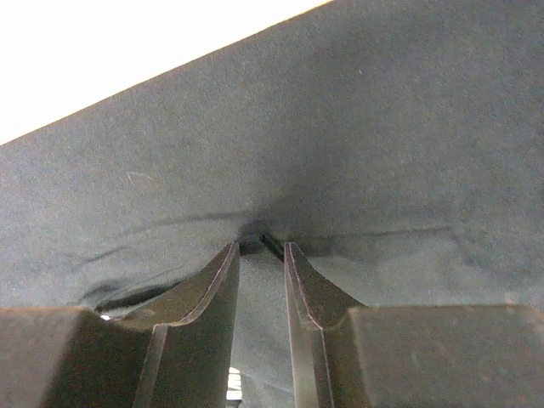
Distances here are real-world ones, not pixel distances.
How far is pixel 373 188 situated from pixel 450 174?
1.14 inches

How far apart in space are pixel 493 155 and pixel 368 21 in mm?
66

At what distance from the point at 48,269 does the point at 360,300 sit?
183 mm

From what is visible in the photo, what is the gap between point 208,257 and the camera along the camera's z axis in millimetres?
173

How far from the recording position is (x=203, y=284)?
96 mm

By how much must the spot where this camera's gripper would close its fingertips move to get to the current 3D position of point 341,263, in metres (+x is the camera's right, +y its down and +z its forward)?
(0.038, 0.008, 0.012)

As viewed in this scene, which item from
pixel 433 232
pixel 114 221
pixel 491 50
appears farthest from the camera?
pixel 114 221

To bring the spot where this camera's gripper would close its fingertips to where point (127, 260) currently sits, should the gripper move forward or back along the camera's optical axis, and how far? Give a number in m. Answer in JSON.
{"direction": "forward", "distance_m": 0.034}

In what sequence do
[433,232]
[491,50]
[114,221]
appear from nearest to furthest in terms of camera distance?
[491,50], [433,232], [114,221]

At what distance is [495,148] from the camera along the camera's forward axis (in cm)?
11.9

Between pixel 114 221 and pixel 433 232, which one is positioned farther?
pixel 114 221

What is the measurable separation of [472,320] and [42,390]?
1.63 inches

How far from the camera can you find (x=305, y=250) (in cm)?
15.9

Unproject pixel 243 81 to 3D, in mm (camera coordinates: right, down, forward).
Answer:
(-11, -45, 120)

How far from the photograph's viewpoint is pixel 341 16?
105mm

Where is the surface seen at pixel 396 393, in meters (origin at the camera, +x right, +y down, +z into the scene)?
(0.011, 0.016, 0.029)

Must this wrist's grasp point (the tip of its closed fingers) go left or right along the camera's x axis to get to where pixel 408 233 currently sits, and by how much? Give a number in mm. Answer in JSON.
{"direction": "right", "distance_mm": 65}

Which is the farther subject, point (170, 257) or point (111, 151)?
point (170, 257)

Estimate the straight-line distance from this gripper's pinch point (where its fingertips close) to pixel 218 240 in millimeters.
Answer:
27

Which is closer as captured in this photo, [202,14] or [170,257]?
[202,14]

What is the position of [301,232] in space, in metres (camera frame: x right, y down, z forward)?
(0.012, 0.012, 0.153)

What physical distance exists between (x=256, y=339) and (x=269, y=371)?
26mm

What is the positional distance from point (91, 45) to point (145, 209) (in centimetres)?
7.3

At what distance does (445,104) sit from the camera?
0.114 metres

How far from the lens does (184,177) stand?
148mm

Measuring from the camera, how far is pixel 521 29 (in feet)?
0.325

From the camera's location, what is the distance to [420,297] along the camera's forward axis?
0.165m
